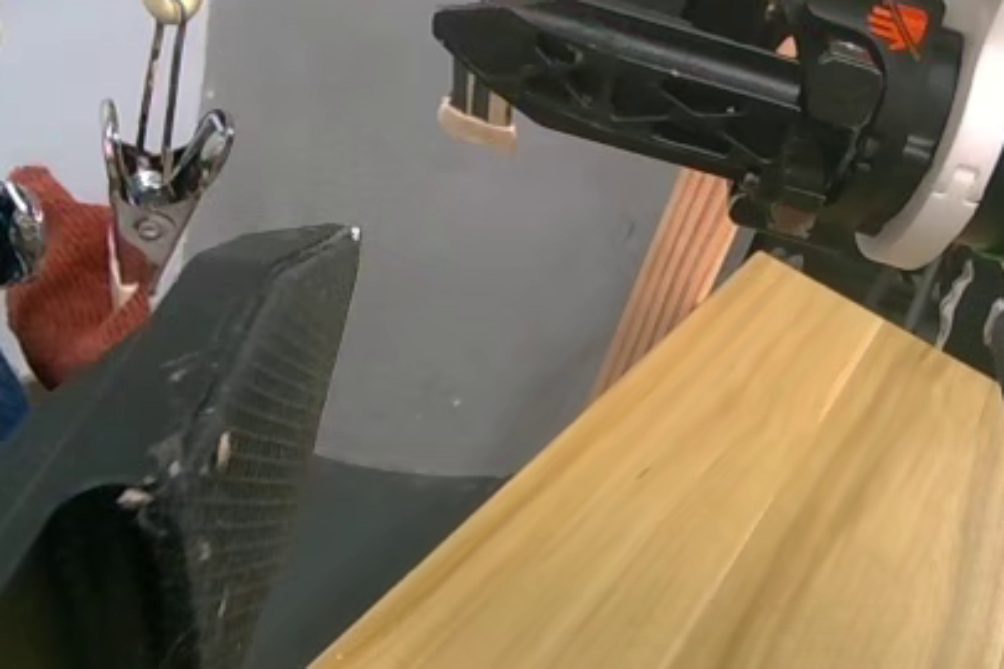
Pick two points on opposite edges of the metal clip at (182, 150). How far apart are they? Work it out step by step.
Real span ≈ 2.0 cm
Edges: (106, 155), (229, 147)
Apparent span = √((229 - 106)² + (155 - 147)²) = 123 px
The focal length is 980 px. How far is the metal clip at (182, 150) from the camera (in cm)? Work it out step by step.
Depth = focal length × real span / apparent span = 980 × 2.0 / 123 = 15.9 cm
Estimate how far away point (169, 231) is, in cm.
16.6
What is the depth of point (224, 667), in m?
0.07
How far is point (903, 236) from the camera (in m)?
0.20
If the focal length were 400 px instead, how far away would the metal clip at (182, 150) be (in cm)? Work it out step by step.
Depth = focal length × real span / apparent span = 400 × 2.0 / 123 = 6.5 cm
